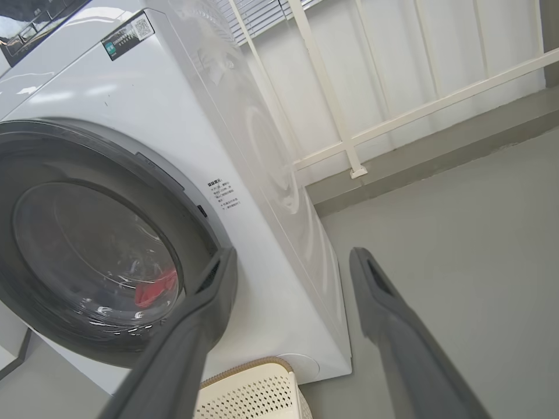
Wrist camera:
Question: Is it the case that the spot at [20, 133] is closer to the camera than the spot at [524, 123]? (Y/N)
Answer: Y

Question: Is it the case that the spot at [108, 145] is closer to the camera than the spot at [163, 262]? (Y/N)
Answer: Y

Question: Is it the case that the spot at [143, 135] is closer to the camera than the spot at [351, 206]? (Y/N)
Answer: Y

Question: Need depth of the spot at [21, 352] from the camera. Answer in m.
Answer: 1.430 meters

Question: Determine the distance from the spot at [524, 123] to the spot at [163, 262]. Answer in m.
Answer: 1.357 meters

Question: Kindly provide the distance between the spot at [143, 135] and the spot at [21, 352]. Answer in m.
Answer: 1.801 meters

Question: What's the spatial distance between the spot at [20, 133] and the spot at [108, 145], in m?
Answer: 0.116 meters

